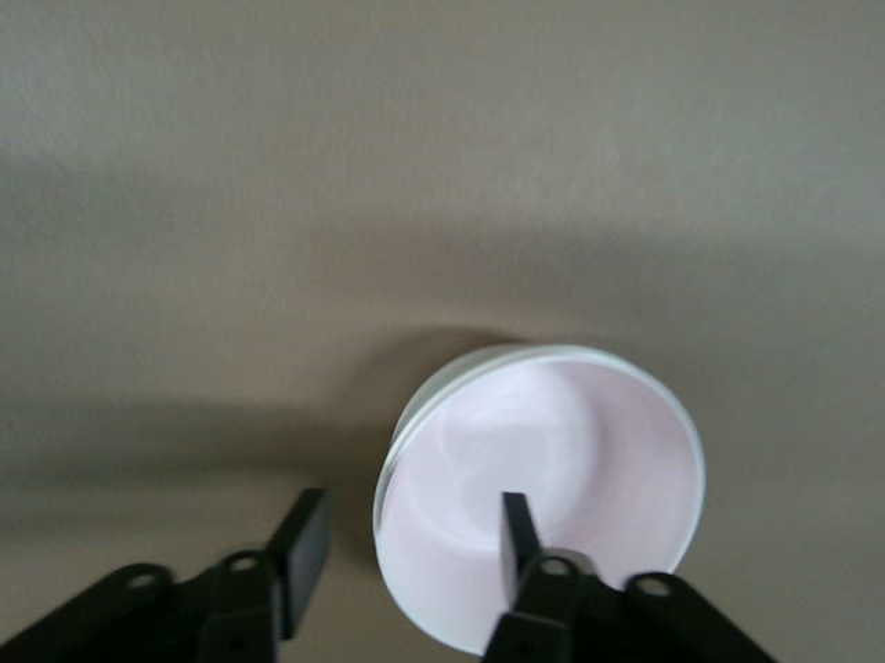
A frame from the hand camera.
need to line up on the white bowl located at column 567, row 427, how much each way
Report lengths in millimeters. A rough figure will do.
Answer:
58 right; 23 up
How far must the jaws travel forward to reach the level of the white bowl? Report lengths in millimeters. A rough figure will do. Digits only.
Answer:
48
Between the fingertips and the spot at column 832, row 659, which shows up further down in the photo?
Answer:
the spot at column 832, row 659
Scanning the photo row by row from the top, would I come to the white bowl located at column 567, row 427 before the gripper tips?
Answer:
yes
